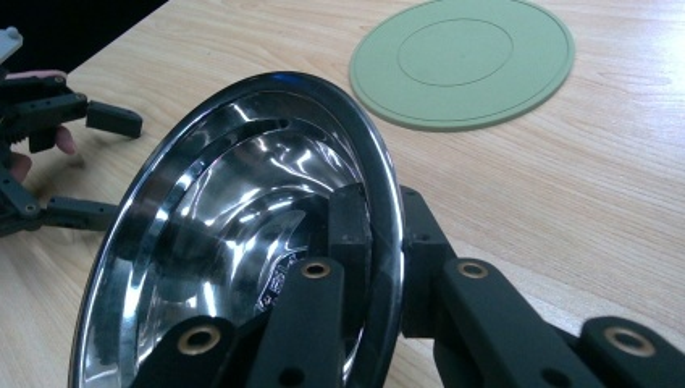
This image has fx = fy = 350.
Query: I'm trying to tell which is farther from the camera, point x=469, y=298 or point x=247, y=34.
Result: point x=247, y=34
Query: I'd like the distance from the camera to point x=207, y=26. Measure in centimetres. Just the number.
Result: 40.5
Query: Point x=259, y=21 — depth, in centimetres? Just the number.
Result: 38.0
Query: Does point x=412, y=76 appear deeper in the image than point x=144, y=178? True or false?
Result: true
